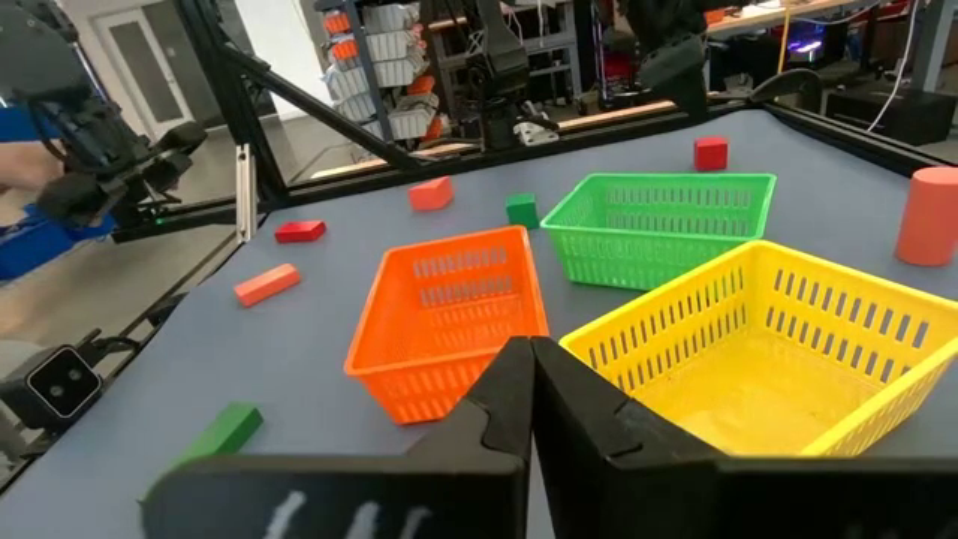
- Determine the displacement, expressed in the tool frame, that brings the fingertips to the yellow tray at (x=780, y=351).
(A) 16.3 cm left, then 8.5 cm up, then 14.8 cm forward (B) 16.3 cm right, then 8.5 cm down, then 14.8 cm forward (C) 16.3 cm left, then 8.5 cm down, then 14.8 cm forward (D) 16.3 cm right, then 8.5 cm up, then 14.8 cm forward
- (B)
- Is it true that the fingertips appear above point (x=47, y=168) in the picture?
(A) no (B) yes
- (A)
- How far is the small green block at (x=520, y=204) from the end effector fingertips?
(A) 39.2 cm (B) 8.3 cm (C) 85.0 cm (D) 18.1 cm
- (A)
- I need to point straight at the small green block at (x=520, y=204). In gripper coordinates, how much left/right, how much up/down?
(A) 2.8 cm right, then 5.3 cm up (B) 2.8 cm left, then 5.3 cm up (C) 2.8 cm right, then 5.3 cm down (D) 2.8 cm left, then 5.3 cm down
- (C)
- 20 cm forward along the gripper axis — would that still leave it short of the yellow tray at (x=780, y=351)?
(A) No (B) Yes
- (A)
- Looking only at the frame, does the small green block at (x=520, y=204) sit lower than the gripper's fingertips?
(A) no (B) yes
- (A)
